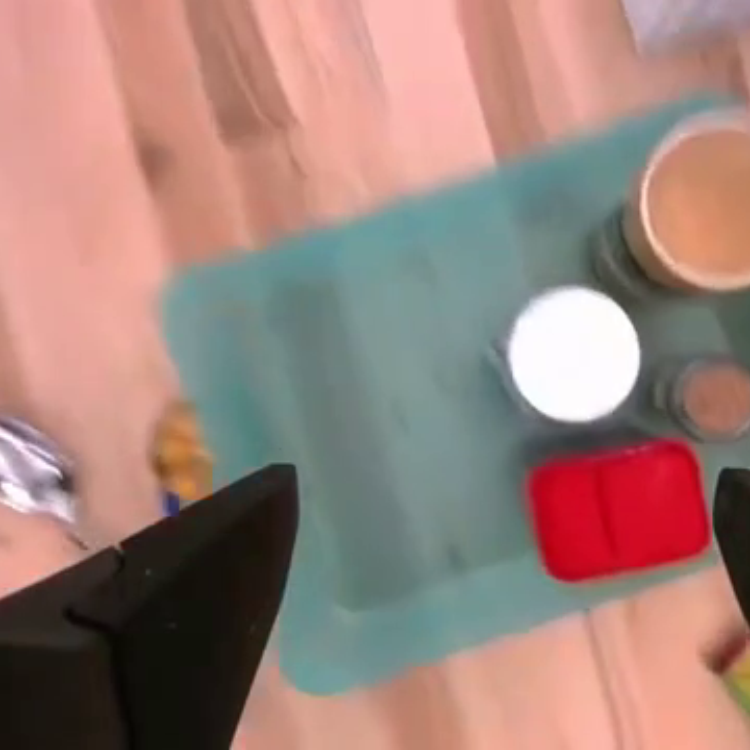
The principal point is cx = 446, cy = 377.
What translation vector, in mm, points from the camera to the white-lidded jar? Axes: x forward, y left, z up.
(233, -43, 11)

